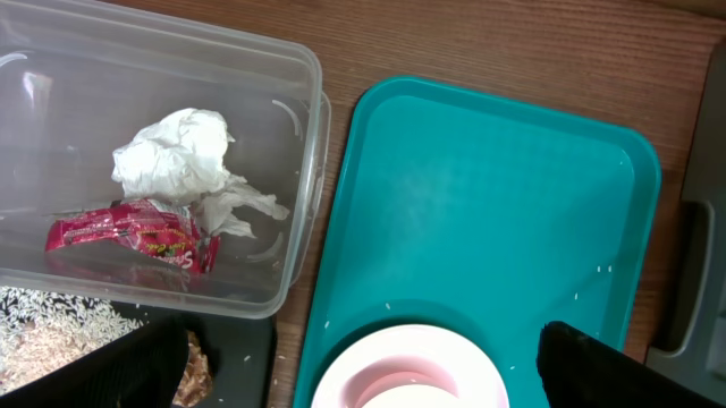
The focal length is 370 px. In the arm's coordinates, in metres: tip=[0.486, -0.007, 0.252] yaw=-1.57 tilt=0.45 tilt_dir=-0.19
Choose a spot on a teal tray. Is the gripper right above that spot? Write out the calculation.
Teal tray: pixel (497, 193)
Going straight down, the gripper lands at: (337, 237)
Error right in the picture: about 0.154 m
Error up in the picture: about 0.043 m
Picture right, in the arm's axes = (cos(yaw), sin(yaw)) = (cos(-1.57), sin(-1.57)) = (0.001, -1.000)
Picture up, in the arm's axes = (-sin(yaw), cos(yaw)) = (1.000, 0.001)
Move = error right * picture right + error up * picture up = 0.154 * (0.001, -1.000) + 0.043 * (1.000, 0.001) = (0.043, -0.154) m
New position = tip + move = (0.486, -0.007) + (0.043, -0.154) = (0.529, -0.161) m
Length of the move = sqrt(0.043^2 + (-0.154)^2) = 0.160 m
Lined up (within 0.02 m)? 0.160 >= 0.02, so no
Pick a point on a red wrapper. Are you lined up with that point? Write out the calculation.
Red wrapper: pixel (148, 226)
Going straight down, the gripper lands at: (337, 237)
Error right in the picture: about -0.149 m
Error up in the picture: about 0.014 m
Picture right, in the arm's axes = (cos(yaw), sin(yaw)) = (cos(-1.57), sin(-1.57)) = (0.001, -1.000)
Picture up, in the arm's axes = (-sin(yaw), cos(yaw)) = (1.000, 0.001)
Move = error right * picture right + error up * picture up = -0.149 * (0.001, -1.000) + 0.014 * (1.000, 0.001) = (0.014, 0.149) m
New position = tip + move = (0.486, -0.007) + (0.014, 0.149) = (0.500, 0.142) m
Length of the move = sqrt(0.014^2 + 0.149^2) = 0.150 m
Lined up (within 0.02 m)? 0.150 >= 0.02, so no
